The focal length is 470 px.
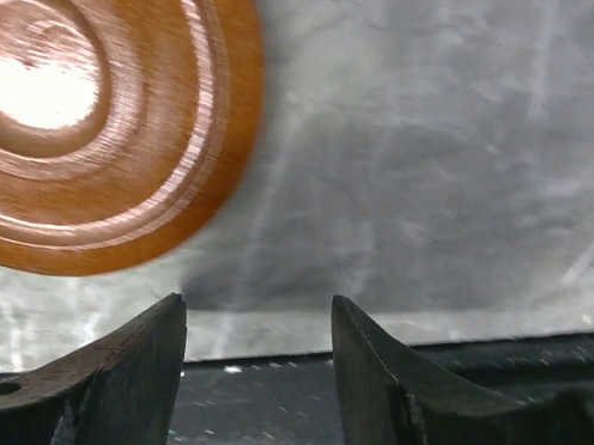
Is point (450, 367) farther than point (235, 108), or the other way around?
point (450, 367)

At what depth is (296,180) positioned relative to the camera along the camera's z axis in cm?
12.9

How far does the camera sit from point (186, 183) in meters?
0.12

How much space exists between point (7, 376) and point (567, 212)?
0.20 metres

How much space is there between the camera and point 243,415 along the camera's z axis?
0.596ft

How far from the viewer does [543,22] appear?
110 millimetres

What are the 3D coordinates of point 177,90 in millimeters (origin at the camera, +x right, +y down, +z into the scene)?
(-26, -29, 105)

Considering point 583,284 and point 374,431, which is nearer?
point 374,431

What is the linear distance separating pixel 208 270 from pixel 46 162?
0.06 metres

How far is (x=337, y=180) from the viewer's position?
12.9 centimetres

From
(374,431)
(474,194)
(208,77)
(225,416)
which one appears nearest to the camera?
(374,431)

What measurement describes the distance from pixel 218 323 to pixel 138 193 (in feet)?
0.19

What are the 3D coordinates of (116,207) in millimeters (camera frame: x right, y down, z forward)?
(-47, -4, 121)

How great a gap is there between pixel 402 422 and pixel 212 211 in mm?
77

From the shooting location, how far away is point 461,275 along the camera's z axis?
0.15 meters

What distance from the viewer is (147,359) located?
103mm

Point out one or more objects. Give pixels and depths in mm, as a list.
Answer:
- coaster (64, 93): 106 mm

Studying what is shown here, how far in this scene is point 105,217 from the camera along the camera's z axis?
0.403 ft
